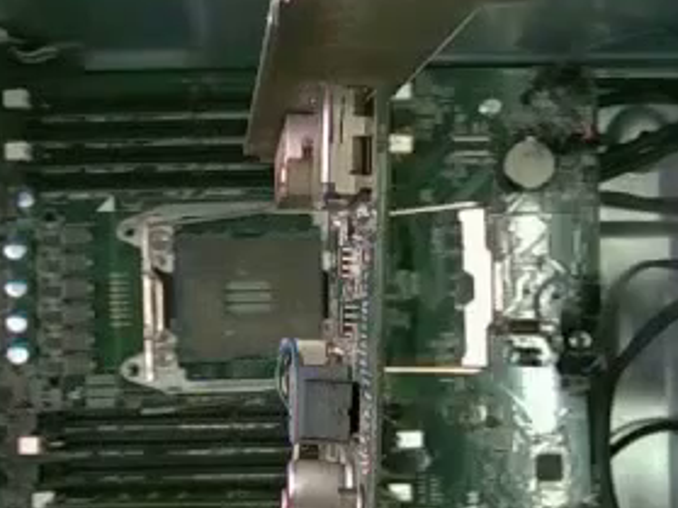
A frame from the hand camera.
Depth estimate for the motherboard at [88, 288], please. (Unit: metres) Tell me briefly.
From the lens, the motherboard at [88, 288] is about 0.375m away.
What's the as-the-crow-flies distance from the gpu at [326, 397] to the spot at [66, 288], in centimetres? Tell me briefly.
The gpu at [326, 397] and the spot at [66, 288] are 25.8cm apart.
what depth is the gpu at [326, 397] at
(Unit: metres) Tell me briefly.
The distance between the lens and the gpu at [326, 397] is 0.138m.
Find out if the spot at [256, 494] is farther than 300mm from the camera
Yes.
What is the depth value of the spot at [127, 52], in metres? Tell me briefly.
From where the picture was taken, the spot at [127, 52] is about 0.375m away.
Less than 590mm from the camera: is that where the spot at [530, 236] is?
Yes.
